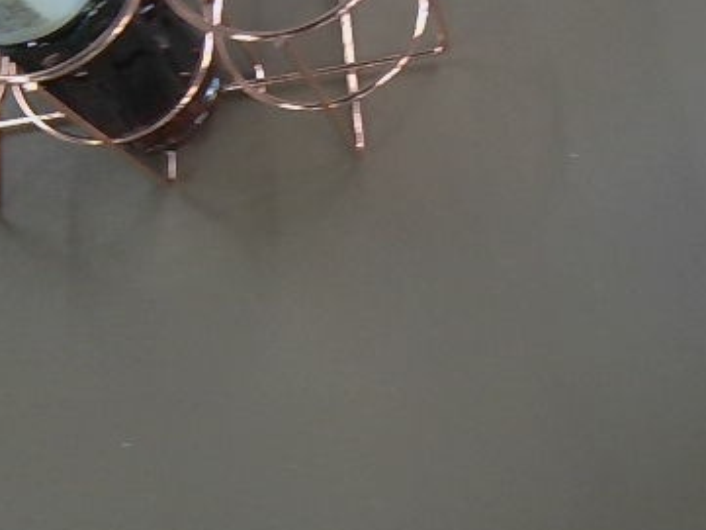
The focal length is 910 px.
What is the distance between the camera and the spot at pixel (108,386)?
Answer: 39.5 centimeters.
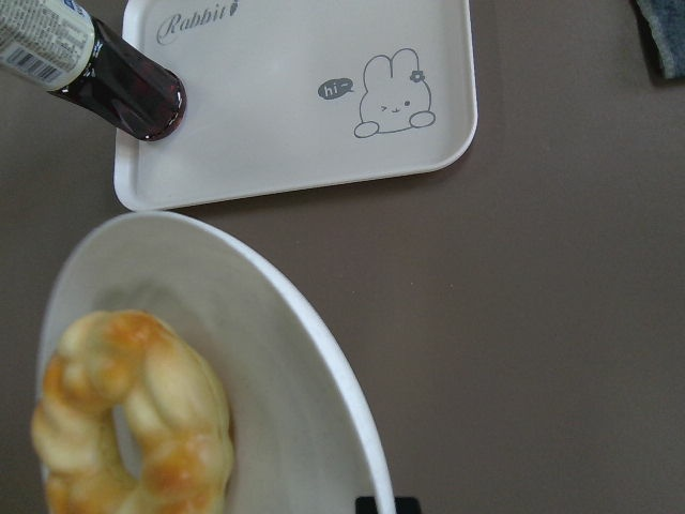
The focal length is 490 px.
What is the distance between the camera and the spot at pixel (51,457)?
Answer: 20.1 centimeters.
